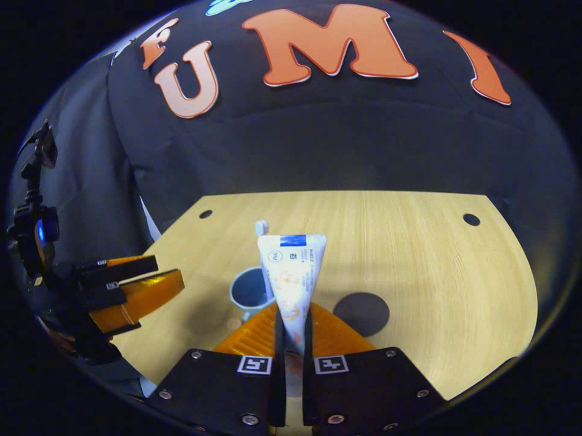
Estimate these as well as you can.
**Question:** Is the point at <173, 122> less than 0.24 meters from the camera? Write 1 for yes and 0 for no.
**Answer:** 0

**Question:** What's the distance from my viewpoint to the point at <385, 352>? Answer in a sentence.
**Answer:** It's 0.062 meters away.

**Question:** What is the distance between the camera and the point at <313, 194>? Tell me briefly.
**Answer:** Approximately 0.598 meters.

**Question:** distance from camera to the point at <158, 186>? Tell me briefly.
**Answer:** 0.731 meters from the camera.

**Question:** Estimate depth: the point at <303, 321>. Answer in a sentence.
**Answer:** It's 0.112 meters away.

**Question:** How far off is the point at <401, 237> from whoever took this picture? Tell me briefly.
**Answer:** Roughly 0.357 meters from the viewpoint.

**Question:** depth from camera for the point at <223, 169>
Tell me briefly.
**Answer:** Somewhere near 0.657 meters.

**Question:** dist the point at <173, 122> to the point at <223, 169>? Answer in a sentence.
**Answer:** That's roughly 0.318 meters.

